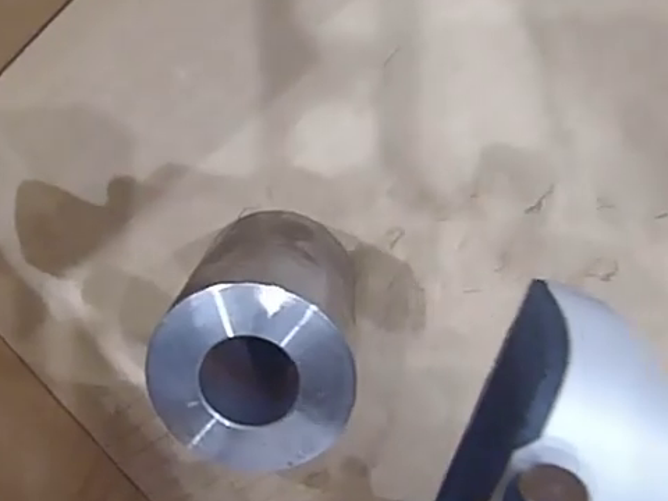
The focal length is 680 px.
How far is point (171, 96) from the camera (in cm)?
15.7
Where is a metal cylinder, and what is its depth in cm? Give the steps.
Location: (253, 377)
Edges: (150, 341), (348, 341)
Apparent size = 348 - 150 = 198 px
True size ≈ 3.6 cm
Distance from the camera = focal length * true size / apparent size = 680 * 3.6 / 198 = 12.4 cm
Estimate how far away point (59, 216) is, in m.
0.17
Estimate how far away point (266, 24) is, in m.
0.15
